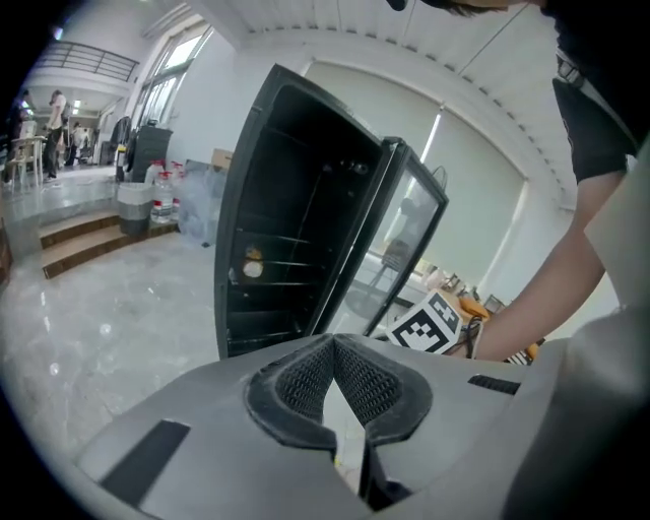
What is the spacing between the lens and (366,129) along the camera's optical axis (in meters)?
0.324

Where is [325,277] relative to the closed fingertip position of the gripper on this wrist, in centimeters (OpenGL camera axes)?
(-2.4, -2.1, -43.9)

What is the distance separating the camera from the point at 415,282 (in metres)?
1.745

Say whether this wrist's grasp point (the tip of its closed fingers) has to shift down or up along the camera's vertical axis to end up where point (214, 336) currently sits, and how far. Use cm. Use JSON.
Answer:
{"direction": "down", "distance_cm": 38.2}

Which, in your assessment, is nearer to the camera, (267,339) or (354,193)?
(354,193)

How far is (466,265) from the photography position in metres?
1.773

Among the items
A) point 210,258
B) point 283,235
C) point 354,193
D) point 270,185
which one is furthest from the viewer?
point 210,258

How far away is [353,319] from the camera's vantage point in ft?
2.380

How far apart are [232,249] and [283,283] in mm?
215

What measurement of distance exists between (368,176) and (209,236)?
162.3 centimetres

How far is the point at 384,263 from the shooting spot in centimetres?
60.8

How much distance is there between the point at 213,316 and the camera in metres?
0.771

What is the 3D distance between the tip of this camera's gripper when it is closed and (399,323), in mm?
106

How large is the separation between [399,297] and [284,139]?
6.387 ft

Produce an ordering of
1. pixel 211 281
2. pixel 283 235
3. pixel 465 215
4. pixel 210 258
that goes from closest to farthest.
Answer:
1. pixel 283 235
2. pixel 211 281
3. pixel 210 258
4. pixel 465 215

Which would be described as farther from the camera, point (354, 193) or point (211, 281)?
point (211, 281)

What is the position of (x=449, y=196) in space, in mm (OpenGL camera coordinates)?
(1466, 746, -1530)

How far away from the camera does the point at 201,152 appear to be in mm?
1470

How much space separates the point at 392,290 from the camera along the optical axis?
28.48 inches

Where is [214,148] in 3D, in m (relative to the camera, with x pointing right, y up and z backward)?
(-1.480, 1.398, -1.449)

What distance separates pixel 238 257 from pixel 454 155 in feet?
7.739

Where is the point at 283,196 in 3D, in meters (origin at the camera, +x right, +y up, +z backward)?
(-0.195, 0.258, -0.611)

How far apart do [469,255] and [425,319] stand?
95.67 inches

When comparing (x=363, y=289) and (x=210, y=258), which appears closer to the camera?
(x=363, y=289)

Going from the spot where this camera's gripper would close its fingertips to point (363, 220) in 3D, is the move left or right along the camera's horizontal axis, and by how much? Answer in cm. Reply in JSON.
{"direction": "right", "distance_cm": 9.2}

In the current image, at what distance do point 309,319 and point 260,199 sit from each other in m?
0.531

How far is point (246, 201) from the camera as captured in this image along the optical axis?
53.8 centimetres
